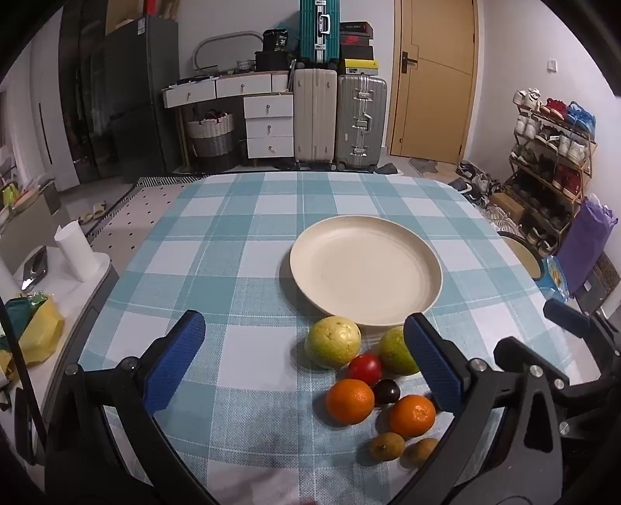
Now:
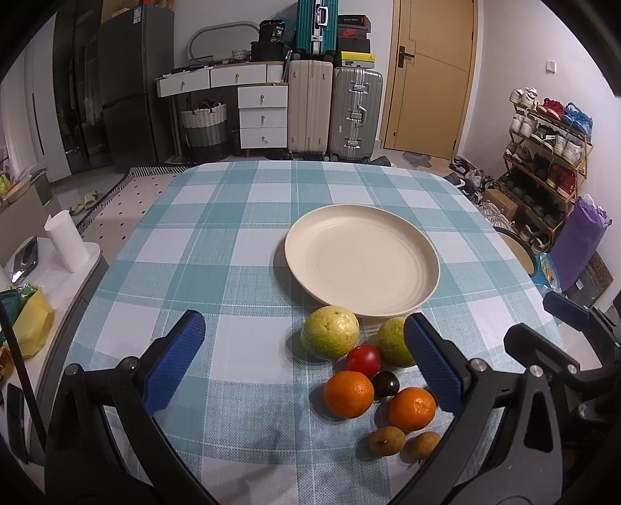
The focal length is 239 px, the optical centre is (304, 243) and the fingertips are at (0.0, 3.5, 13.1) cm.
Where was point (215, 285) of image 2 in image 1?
[223, 296]
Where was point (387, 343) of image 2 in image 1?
[388, 352]
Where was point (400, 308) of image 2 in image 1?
[402, 317]
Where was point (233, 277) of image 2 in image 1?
[240, 289]
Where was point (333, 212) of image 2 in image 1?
[337, 223]
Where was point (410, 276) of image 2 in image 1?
[413, 285]
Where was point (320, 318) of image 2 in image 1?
[323, 328]
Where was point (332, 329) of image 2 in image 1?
[333, 339]
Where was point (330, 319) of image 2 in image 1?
[332, 330]
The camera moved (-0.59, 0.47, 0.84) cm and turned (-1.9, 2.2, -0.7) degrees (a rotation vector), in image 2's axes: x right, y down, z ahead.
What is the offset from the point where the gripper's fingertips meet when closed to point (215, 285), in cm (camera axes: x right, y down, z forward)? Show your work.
Same point in image 1: (223, 296)
Lens distortion: small
Corrected for the turn = (223, 296) rotated by (1.9, -2.2, 0.7) degrees = (213, 287)
Disparity in x = 213 - 215 = -2 px, too small to triangulate
Depth ~ 26.9 cm
Right of the camera ~ -10.6 cm
Down from the camera ~ 5.0 cm
Offset = (right, down, depth) - fingertips = (-10.6, 5.0, 26.9) - (0.0, 3.5, 13.1) = (-10.6, 1.5, 13.8) cm
Would closing now pinch that exact spot? no
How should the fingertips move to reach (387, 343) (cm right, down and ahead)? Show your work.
Same point in image 1: (388, 352)
Lens distortion: too large to triangulate
Depth ~ 18.6 cm
Right of the camera ~ 7.2 cm
Down from the camera ~ 8.6 cm
Offset = (right, down, depth) - fingertips = (7.2, 8.6, 18.6) - (0.0, 3.5, 13.1) = (7.2, 5.1, 5.5) cm
Would closing now pinch that exact spot? no
